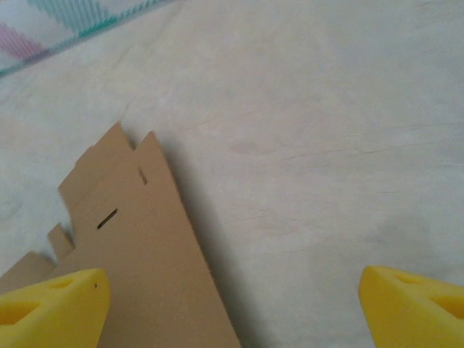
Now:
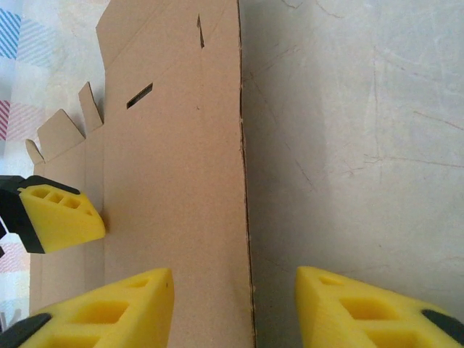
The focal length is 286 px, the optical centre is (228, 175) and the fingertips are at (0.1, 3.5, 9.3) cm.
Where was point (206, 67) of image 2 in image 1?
[153, 192]
